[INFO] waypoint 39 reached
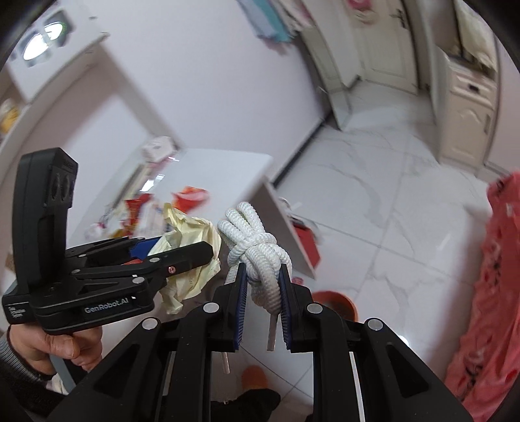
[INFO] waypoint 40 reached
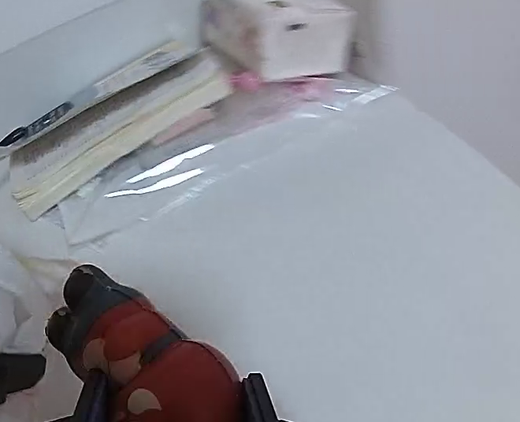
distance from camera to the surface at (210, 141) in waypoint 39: 936 mm
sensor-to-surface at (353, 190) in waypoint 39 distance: 1133 mm
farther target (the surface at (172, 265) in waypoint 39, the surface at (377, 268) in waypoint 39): the surface at (377, 268) in waypoint 39
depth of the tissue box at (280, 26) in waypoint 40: 376 mm
